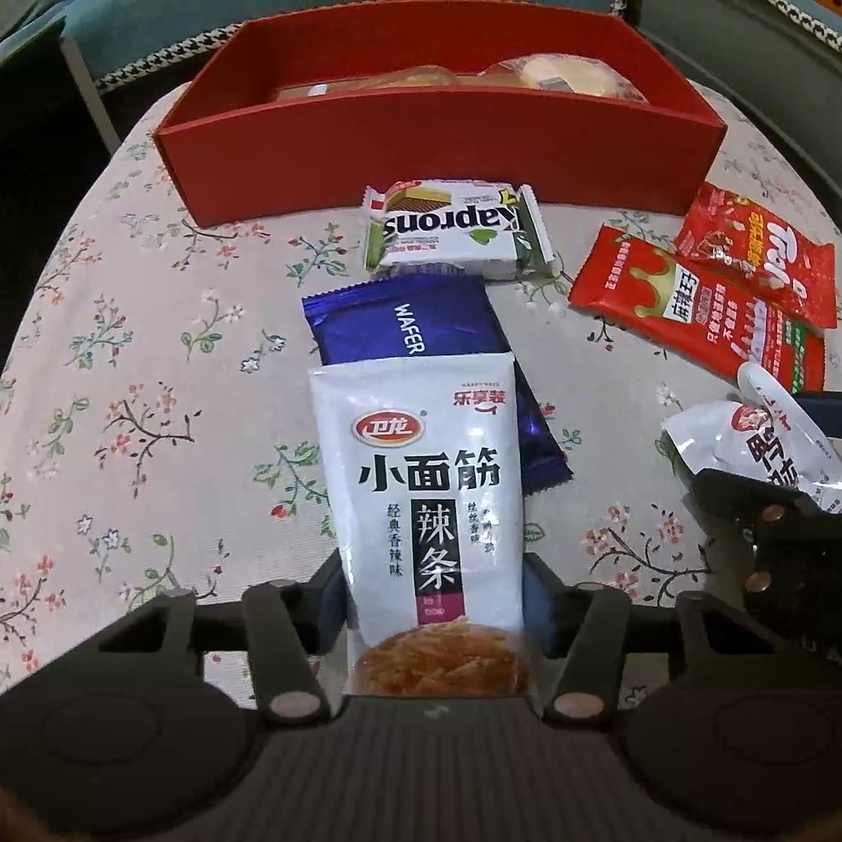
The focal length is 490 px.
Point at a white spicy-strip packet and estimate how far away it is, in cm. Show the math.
Location: (419, 436)
Endpoints: (335, 532), (522, 521)
Size in the image = √((522 - 335)² + (532 - 521)²) = 187 px
Real size ≈ 5.6 cm
Depth = focal length · real size / size in the image = 490 · 5.6 / 187 = 14.7 cm
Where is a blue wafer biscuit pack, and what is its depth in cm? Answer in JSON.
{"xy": [423, 314], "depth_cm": 18.4}
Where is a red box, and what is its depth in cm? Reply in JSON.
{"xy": [243, 153], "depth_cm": 18.5}
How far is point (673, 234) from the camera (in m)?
0.223
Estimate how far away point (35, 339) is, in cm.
20.2
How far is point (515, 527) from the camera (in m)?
0.144
